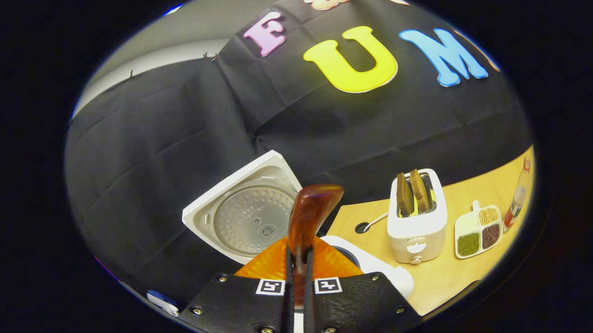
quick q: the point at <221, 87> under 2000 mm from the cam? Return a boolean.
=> true
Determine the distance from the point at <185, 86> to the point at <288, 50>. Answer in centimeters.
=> The distance is about 68.9 cm.
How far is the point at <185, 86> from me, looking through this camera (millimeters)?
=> About 705 mm.
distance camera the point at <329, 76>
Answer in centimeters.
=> Roughly 53.8 cm.
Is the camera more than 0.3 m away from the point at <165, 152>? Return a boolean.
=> true
